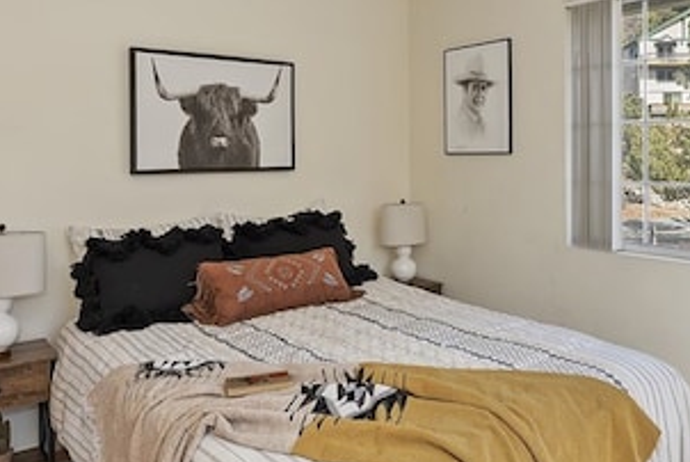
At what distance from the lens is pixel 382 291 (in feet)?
11.2

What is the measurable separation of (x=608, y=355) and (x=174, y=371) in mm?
1413

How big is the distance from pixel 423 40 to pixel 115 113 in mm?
1827

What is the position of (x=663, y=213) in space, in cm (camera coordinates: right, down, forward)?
(145, -8, 297)

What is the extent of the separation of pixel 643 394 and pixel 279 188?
2.28 metres

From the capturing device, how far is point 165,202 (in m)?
3.52

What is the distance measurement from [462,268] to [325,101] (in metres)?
1.24

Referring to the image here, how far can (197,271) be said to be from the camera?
315 centimetres

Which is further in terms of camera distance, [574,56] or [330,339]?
[574,56]

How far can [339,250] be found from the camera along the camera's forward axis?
357 centimetres

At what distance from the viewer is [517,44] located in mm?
3447

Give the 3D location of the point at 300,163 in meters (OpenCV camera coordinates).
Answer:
(-0.23, -0.39, 3.88)

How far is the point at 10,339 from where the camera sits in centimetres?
294

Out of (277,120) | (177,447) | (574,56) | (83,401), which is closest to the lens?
(177,447)

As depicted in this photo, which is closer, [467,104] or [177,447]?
[177,447]

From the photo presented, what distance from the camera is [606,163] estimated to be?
3084 millimetres

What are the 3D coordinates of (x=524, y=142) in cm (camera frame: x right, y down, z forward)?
(94, -46, 347)

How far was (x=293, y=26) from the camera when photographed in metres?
3.80

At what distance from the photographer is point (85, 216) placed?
3.33 m

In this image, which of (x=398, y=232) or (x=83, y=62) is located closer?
(x=83, y=62)

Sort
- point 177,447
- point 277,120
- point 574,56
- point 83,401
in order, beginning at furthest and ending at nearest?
point 277,120, point 574,56, point 83,401, point 177,447

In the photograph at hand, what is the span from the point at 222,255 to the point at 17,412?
104 cm

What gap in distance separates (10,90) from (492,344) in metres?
2.29
